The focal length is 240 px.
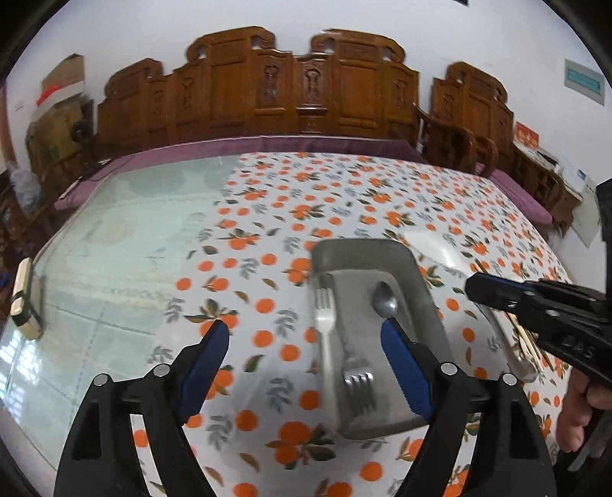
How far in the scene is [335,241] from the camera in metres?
0.270

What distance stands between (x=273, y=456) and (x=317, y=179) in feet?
1.599

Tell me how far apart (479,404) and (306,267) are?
0.883ft

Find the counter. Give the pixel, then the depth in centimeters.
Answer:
(268, 214), 39.3 centimeters

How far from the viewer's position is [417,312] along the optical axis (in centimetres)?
24.1

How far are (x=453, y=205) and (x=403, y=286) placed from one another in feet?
1.044

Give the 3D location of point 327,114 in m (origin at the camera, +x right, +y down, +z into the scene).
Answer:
(0.114, -0.766, 1.065)

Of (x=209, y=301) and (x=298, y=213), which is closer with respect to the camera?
(x=209, y=301)

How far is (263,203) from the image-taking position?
1.371ft

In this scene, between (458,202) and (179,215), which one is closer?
(179,215)

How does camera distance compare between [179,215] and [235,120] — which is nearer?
[179,215]

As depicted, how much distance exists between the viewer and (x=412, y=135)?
1092 millimetres

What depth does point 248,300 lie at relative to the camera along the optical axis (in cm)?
27.1

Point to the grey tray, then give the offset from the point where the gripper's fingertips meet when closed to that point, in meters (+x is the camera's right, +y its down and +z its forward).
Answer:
(402, 264), offset (0.120, -0.029, 0.144)

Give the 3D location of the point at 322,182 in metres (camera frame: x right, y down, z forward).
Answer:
(0.036, -0.165, 0.481)

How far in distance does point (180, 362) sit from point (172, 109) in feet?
4.931

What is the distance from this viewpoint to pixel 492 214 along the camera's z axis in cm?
44.9

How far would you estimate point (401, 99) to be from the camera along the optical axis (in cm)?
99.4

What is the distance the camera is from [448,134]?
0.751 m
